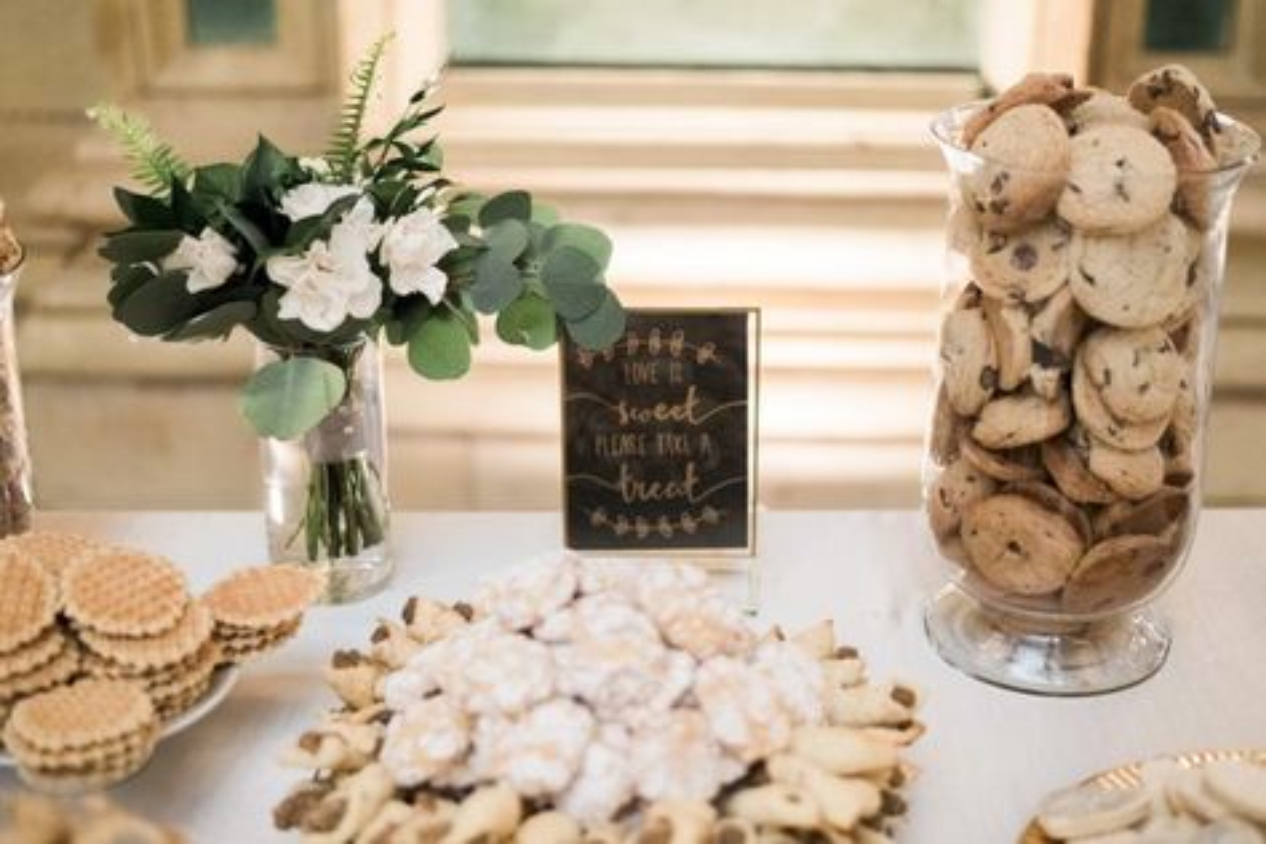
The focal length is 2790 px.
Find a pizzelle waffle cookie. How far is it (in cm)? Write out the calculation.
Pixel: (124, 594)
Edges: (62, 588), (188, 596)
Size in pixels = √((188 - 62)² + (596 - 588)²) = 126 px
Real size ≈ 7.7 cm
Distance = focal length · real size / size in pixels = 2790 · 7.7 / 126 = 170.5 cm
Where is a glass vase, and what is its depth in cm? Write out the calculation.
Pixel: (335, 482)
Edges: (329, 602), (337, 348)
Size in pixels = √((337 - 329)² + (602 - 348)²) = 254 px
Real size ≈ 17.7 cm
Distance = focal length · real size / size in pixels = 2790 · 17.7 / 254 = 194.4 cm
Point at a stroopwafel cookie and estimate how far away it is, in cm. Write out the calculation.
Pixel: (156, 645)
Edges: (94, 653), (209, 631)
Size in pixels = √((209 - 94)² + (653 - 631)²) = 117 px
Real size ≈ 7.0 cm
Distance = focal length · real size / size in pixels = 2790 · 7.0 / 117 = 166.9 cm
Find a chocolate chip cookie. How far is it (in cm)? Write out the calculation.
Pixel: (1117, 180)
Edges: (1064, 217), (1163, 148)
Size in pixels = √((1163 - 1064)² + (217 - 148)²) = 121 px
Real size ≈ 7.5 cm
Distance = focal length · real size / size in pixels = 2790 · 7.5 / 121 = 172.9 cm
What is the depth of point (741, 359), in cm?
192.9
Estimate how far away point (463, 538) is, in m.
2.07
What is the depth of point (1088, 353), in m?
1.76
